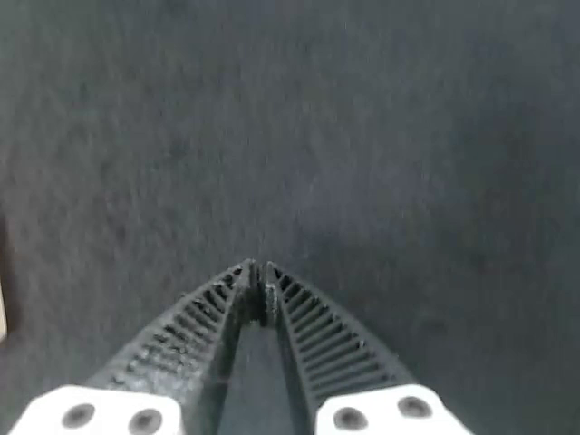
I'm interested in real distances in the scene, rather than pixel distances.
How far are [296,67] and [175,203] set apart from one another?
0.07m

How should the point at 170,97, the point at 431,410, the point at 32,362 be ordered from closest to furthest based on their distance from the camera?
the point at 431,410, the point at 32,362, the point at 170,97

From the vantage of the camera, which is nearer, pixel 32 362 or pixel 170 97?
pixel 32 362

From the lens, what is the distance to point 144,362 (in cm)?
8.7

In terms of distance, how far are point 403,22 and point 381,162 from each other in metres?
0.06

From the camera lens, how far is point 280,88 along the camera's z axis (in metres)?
0.16

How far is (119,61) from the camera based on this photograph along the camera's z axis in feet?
0.56

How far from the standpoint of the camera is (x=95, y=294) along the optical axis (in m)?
0.15

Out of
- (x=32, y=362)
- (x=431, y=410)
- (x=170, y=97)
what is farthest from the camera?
(x=170, y=97)

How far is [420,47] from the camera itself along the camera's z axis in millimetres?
166

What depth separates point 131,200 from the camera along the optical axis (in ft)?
0.51

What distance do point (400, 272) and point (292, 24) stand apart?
0.358ft

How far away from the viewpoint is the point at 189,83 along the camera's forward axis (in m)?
0.17

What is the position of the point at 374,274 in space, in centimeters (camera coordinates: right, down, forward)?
(3.2, 2.2, 14.6)

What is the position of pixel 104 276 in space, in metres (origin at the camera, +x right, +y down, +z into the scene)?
(-0.065, 0.023, 0.149)

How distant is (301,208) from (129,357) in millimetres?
81

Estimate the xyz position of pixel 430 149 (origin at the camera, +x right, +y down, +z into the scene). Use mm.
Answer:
(55, -24, 155)

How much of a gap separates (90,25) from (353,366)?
173 millimetres

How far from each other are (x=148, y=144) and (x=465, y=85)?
125 millimetres

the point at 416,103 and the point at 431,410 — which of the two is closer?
the point at 431,410

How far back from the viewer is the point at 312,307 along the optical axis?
0.360 feet

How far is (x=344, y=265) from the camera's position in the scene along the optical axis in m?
0.15

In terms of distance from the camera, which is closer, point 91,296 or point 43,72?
point 91,296
